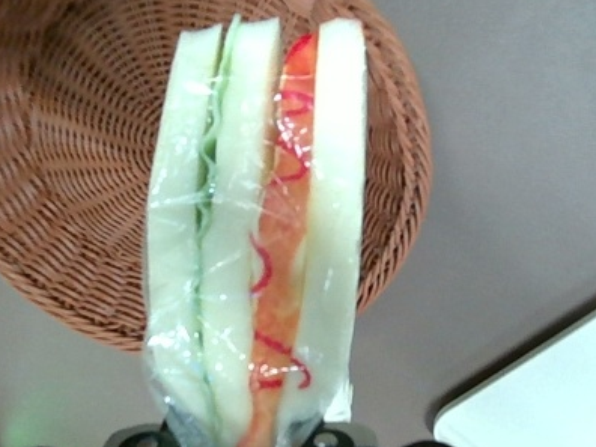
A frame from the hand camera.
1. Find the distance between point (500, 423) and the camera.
Roughly 19.8 inches
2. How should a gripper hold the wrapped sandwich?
Gently, without squeezing it hard
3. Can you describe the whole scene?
A plastic-wrapped sandwich with pale bread and green and orange-red fillings is in the foreground. Behind it is a round woven brown basket on a plain grey surface. Part of a white object with a rounded corner shows at the lower right, and dark gripper parts are visible at the bottom edge.
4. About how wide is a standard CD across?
About 12 centimetres
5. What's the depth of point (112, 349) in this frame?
Roughly 19.3 inches
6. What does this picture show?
A sandwich in clear plastic wrap is held in front of a round brown wicker basket on a grey surface.
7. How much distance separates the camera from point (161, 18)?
Roughly 13.3 inches
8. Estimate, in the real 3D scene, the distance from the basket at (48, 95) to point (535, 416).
Roughly 18.0 inches
